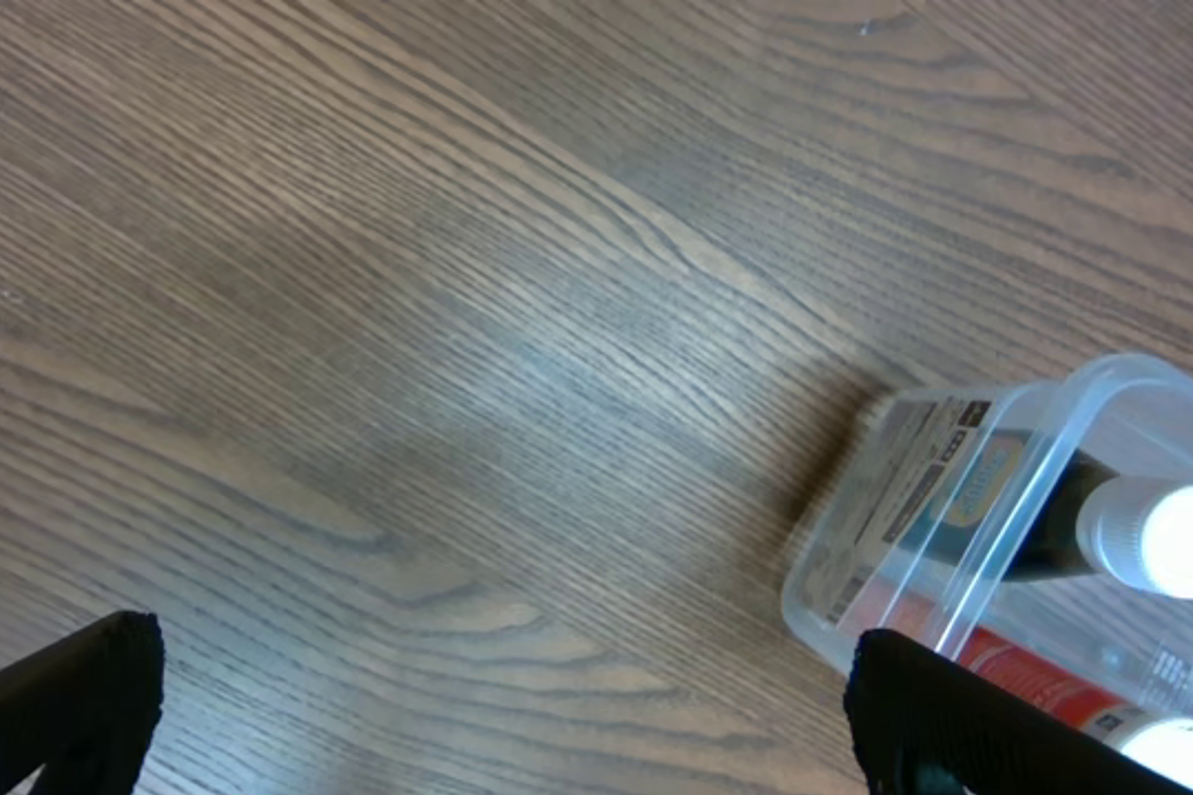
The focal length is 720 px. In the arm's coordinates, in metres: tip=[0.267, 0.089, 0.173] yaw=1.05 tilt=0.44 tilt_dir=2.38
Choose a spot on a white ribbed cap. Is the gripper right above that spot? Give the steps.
White ribbed cap: at (1143, 521)
Spot straight below the gripper: (447, 474)
Gap right in the picture: about 0.173 m
Gap up in the picture: about 0.002 m
Picture right, in the arm's axes = (cos(yaw), sin(yaw)) = (cos(1.05), sin(1.05)) = (0.498, 0.867)
Picture up, in the arm's axes = (-sin(yaw), cos(yaw)) = (-0.867, 0.498)
Move = gap right * picture right + gap up * picture up = 0.173 * (0.498, 0.867) + 0.002 * (-0.867, 0.498) = (0.084, 0.151) m
Target = tip + move = (0.267, 0.089) + (0.084, 0.151) = (0.351, 0.240) m
Length of the move = sqrt(0.084^2 + 0.151^2) = 0.173 m
Lined up (within 0.02 m)? 0.173 >= 0.02, so no
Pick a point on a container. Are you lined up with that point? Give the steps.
Container: at (959, 461)
Spot straight below the gripper: (447, 474)
Gap right in the picture: about 0.159 m
Gap up in the picture: about 0.013 m
Picture right, in the arm's axes = (cos(yaw), sin(yaw)) = (cos(1.05), sin(1.05)) = (0.498, 0.867)
Picture up, in the arm's axes = (-sin(yaw), cos(yaw)) = (-0.867, 0.498)
Move = gap right * picture right + gap up * picture up = 0.159 * (0.498, 0.867) + 0.013 * (-0.867, 0.498) = (0.068, 0.144) m
Target = tip + move = (0.267, 0.089) + (0.068, 0.144) = (0.335, 0.233) m
Length of the move = sqrt(0.068^2 + 0.144^2) = 0.159 m
Lined up (within 0.02 m)? 0.159 >= 0.02, so no
